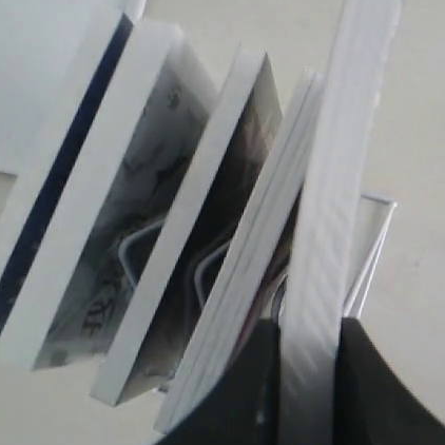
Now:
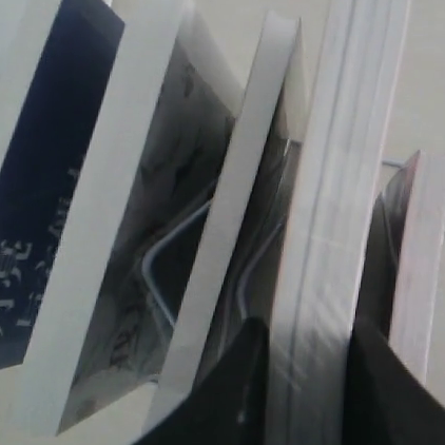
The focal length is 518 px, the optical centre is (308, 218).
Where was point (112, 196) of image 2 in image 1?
[98, 183]
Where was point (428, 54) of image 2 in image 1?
[412, 101]
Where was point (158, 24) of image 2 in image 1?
[152, 51]
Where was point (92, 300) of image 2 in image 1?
[71, 264]
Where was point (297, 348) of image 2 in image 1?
moved
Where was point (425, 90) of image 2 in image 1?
[407, 132]
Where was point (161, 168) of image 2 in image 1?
[144, 167]
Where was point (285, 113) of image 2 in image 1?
[251, 131]
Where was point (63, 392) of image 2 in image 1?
[38, 338]
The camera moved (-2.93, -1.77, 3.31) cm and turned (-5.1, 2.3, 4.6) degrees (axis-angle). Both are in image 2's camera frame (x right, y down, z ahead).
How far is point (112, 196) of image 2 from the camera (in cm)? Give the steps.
Match in image 1: (98, 183)
Lens distortion: small
With the camera's turn undone = (98, 183) rotated by (5.1, -2.3, -4.6) degrees = (67, 154)
Disparity in x = 67 - 112 = -45 px
Pixels from centre = 67 - 308 = -241 px
Depth = (focal length × move right - pixels from centre × move ahead) / disparity = (518 × (-2.93) - (-241) × 3.31) / (-45) = (-1517.74 - (-797.71)) / (-45) = -720.03 / (-45) = 16.0 cm
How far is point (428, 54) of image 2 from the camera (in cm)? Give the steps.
Match in image 1: (412, 101)
Lens distortion: small
With the camera's turn undone = (412, 101) rotated by (5.1, -2.3, -4.6) degrees = (381, 45)
Disparity in x = 381 - 428 = -47 px
Pixels from centre = 381 - 308 = 73 px
Depth = (focal length × move right - pixels from centre × move ahead) / disparity = (518 × (-2.93) - 73 × 3.31) / (-47) = (-1517.74 - 241.63) / (-47) = -1759.37 / (-47) = 37.4 cm
